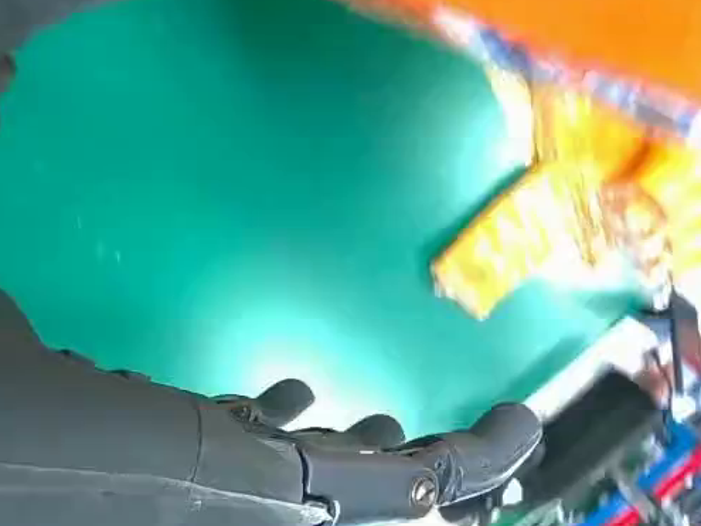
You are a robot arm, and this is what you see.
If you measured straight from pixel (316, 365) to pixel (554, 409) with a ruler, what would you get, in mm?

630 mm

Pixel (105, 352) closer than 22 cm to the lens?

nope

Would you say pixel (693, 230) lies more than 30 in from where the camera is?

nope

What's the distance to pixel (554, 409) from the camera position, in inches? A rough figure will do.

38 in

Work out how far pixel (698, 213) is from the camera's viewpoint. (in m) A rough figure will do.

0.53 m

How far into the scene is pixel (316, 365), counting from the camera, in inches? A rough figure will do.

18 in

